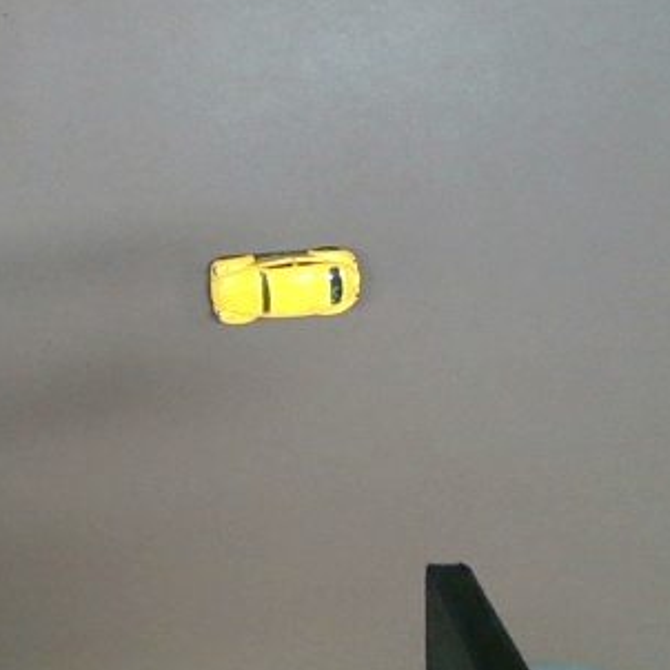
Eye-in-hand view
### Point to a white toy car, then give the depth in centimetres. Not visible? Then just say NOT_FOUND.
NOT_FOUND

